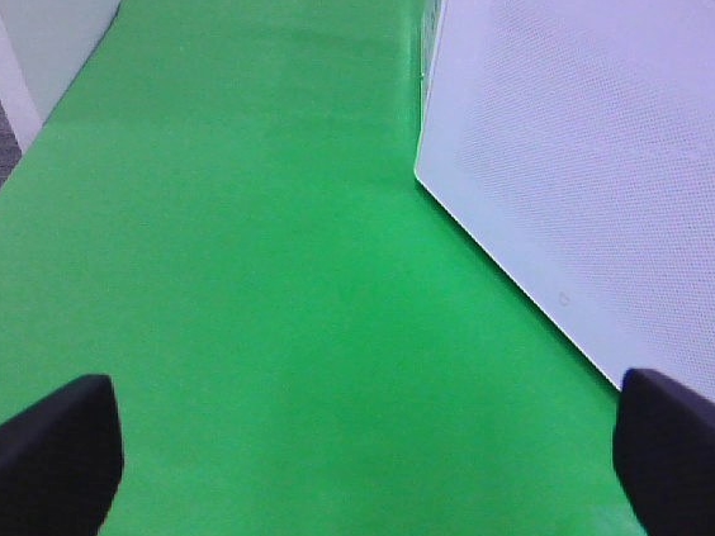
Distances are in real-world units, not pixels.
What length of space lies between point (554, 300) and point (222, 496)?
25.4 centimetres

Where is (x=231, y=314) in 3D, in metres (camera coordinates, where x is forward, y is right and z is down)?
(0.452, -0.090, 0.034)

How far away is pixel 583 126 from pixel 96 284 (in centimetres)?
35.0

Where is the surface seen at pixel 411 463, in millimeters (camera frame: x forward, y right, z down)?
(389, 33, 120)

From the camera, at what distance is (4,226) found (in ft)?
1.62

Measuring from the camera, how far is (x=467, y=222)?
49.6 centimetres

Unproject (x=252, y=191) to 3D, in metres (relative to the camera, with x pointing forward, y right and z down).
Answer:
(0.533, -0.089, -0.065)

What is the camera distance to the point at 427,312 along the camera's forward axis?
0.46 meters

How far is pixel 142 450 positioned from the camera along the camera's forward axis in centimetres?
38.7

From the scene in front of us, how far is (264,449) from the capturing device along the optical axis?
39.1 cm

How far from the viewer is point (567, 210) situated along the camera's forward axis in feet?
1.30

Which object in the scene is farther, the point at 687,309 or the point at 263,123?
the point at 263,123

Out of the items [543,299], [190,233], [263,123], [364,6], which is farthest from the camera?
[364,6]

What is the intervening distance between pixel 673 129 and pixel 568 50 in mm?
76

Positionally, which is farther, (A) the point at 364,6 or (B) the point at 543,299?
(A) the point at 364,6

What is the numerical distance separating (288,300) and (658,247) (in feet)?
0.82

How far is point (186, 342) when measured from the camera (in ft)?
1.43

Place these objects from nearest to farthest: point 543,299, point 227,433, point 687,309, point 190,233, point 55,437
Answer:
point 55,437 → point 687,309 → point 227,433 → point 543,299 → point 190,233

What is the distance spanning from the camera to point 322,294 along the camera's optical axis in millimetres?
468

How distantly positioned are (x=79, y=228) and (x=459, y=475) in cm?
34.0

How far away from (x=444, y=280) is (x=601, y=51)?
0.21 m

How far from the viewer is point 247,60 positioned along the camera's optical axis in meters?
0.66
